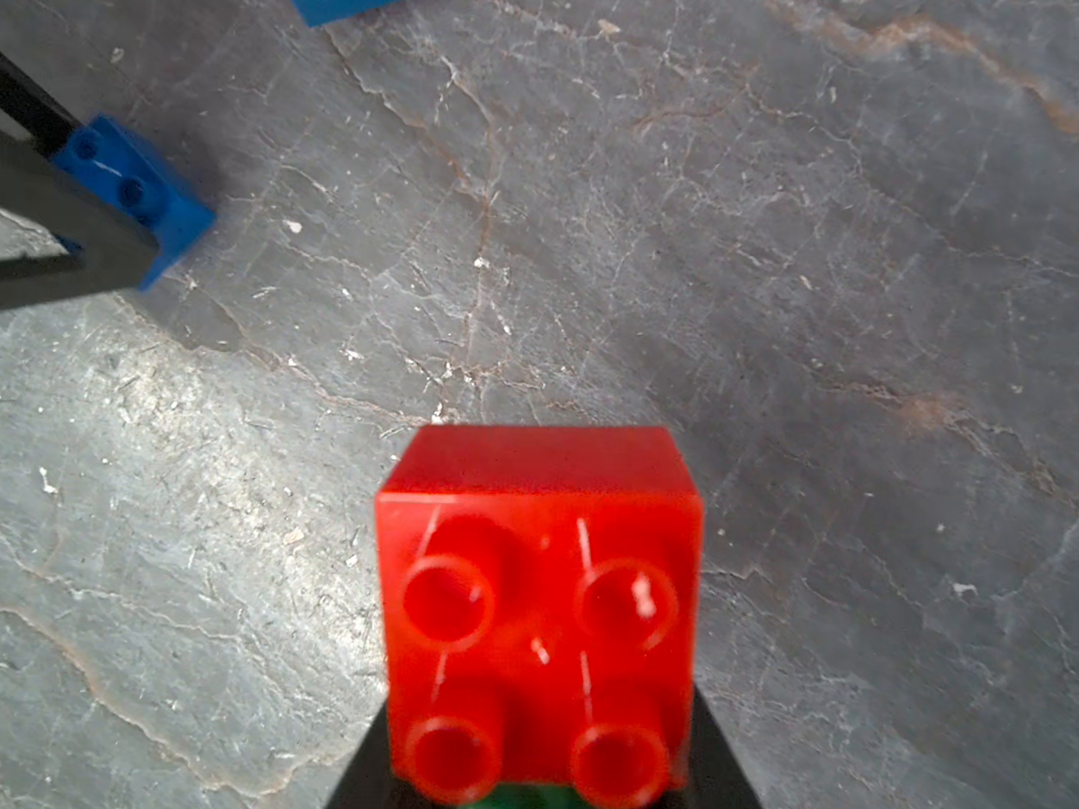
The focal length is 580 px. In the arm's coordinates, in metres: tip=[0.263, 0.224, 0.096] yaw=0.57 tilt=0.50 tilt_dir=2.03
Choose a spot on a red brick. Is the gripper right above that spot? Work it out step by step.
Red brick: at (537, 586)
Going straight down, the gripper lands at: (540, 703)
Gap right in the image ≈ -0.003 m
Gap up in the image ≈ 0.030 m
Image right, in the arm's axes = (cos(yaw), sin(yaw)) = (cos(0.57), sin(0.57)) = (0.842, 0.540)
Image up, in the arm's axes = (-sin(yaw), cos(yaw)) = (-0.540, 0.842)
Move = gap right * image right + gap up * image up = -0.003 * (0.842, 0.540) + 0.030 * (-0.540, 0.842) = (-0.019, 0.024) m
Goal = tip + move = (0.263, 0.224) + (-0.019, 0.024) = (0.244, 0.248) m
Distance to move = sqrt((-0.019)^2 + 0.024^2) = 0.031 m
Lined up (within 0.02 m)? 0.031 >= 0.02, so no
